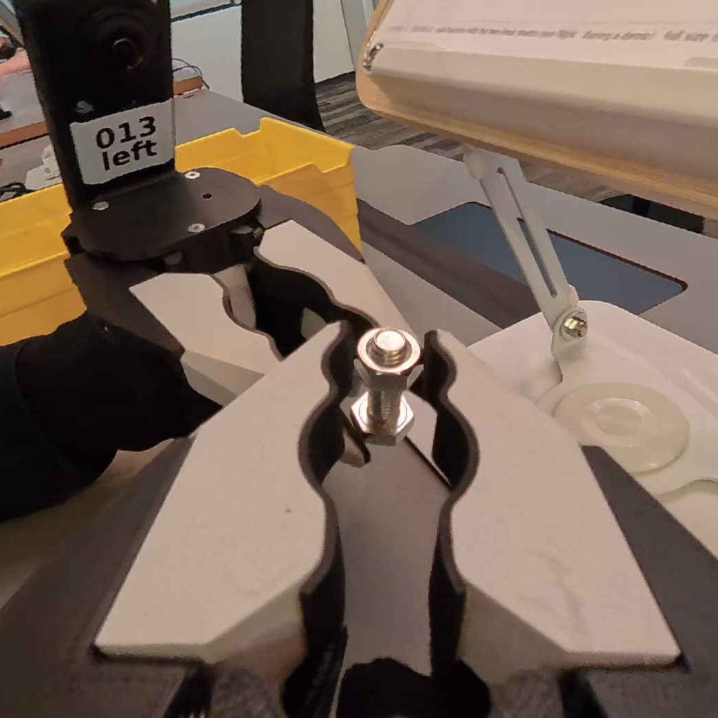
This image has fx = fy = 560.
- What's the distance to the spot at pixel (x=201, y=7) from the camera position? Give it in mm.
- 4652 mm
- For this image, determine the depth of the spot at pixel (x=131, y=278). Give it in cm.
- 20.3 cm
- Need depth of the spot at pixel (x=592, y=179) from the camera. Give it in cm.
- 16.0 cm
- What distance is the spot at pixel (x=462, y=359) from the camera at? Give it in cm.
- 11.8 cm
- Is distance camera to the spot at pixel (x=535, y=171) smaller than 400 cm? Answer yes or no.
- yes
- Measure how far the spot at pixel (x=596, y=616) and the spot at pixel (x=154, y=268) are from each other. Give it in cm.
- 19.4 cm
